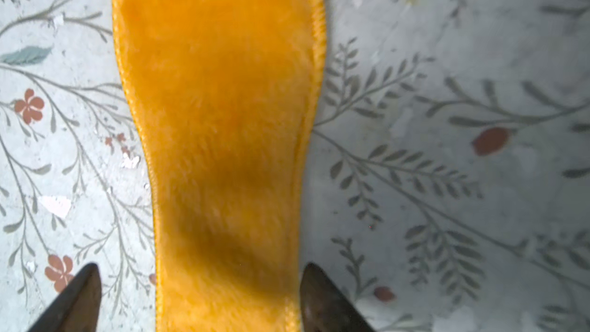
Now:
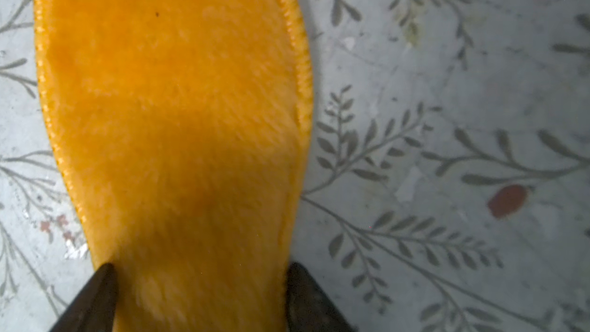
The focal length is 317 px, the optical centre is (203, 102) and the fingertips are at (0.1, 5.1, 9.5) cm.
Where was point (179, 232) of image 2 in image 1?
[215, 145]
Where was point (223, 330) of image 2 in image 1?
[247, 223]
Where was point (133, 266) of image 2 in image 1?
[179, 171]
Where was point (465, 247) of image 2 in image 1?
[449, 179]
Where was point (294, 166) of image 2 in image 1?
[308, 95]
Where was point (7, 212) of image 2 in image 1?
[81, 129]
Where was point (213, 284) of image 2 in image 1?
[240, 187]
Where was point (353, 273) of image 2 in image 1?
[349, 193]
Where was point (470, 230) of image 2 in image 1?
[455, 164]
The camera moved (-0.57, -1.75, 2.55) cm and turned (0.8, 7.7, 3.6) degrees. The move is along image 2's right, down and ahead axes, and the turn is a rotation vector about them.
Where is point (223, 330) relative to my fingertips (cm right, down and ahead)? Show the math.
Same point in image 1: (247, 223)
Lens distortion: small
Without the rotation = (247, 223) rotated by (-0.8, -7.7, -3.6) degrees = (212, 225)
Disparity in y = 225 − 330 = -105 px
Pixels from centre = 225 − 102 = 123 px
Depth = (focal length × move down − pixels from centre × move ahead) / disparity = (317 × (-1.75) − 123 × 2.55) / (-105) = (-554.75 − 313.65) / (-105) = -868.4 / (-105) = 8.3 cm
Right of the camera ≈ 0.5 cm
Down from the camera ≈ 5.6 cm
Offset = (right, down, depth) − fingertips = (0.5, 5.6, 8.3) − (0.1, 5.1, 9.5) = (0.4, 0.5, -1.2) cm
Between the fingers? yes
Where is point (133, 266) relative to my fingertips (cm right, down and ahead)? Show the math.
Same point in image 1: (179, 171)
Lens distortion: small
Without the rotation = (179, 171) rotated by (-0.8, -7.7, -3.6) degrees = (140, 180)
Disparity in y = 180 − 266 = -86 px
Pixels from centre = 180 − 102 = 78 px
Depth = (focal length × move down − pixels from centre × move ahead) / disparity = (317 × (-1.75) − 78 × 2.55) / (-86) = (-554.75 − 198.9) / (-86) = -753.65 / (-86) = 8.8 cm
Right of the camera ≈ -1.9 cm
Down from the camera ≈ 4.2 cm
Offset = (right, down, depth) − fingertips = (-1.9, 4.2, 8.8) − (0.1, 5.1, 9.5) = (-2.0, -0.9, -0.7) cm
Between the fingers? maybe
